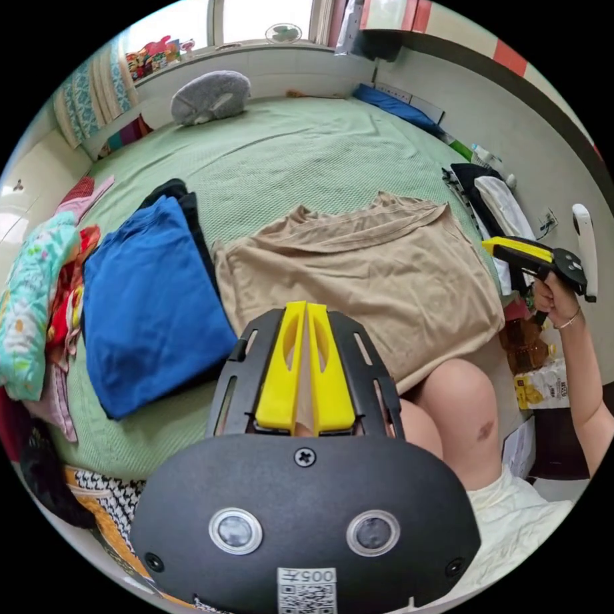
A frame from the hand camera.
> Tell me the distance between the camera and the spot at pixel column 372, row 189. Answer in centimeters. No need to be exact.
41 centimeters
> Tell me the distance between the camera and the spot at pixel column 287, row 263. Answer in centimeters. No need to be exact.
31 centimeters
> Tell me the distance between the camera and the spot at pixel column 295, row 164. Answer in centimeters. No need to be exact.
43 centimeters
